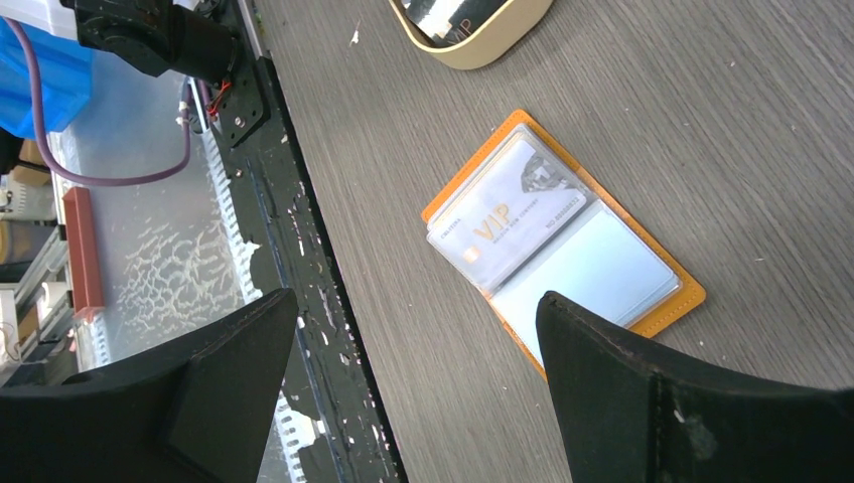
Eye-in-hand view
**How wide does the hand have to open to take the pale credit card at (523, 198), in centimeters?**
Looks like 5.8 cm.

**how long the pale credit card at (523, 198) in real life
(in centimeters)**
Best guess, 9.2 cm.

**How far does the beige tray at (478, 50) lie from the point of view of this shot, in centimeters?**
I'd say 29.0 cm.

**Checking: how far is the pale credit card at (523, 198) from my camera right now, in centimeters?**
I'd say 26.5 cm.

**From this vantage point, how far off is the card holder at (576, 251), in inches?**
Its depth is about 10.1 in.

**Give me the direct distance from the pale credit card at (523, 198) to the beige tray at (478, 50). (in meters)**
My estimate is 0.107 m.

